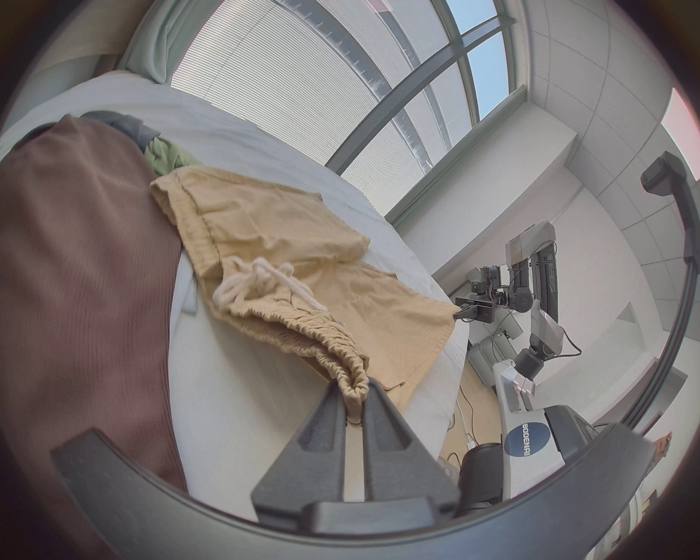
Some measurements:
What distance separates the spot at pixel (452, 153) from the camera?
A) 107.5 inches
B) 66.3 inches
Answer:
B
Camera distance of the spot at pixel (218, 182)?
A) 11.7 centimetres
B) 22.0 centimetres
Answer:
B
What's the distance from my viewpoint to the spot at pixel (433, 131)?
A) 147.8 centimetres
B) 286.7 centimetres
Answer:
A
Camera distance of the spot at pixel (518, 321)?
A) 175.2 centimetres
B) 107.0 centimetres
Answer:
A
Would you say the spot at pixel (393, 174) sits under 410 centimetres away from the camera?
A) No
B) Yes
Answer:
B
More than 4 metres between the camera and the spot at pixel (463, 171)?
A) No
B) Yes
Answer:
A
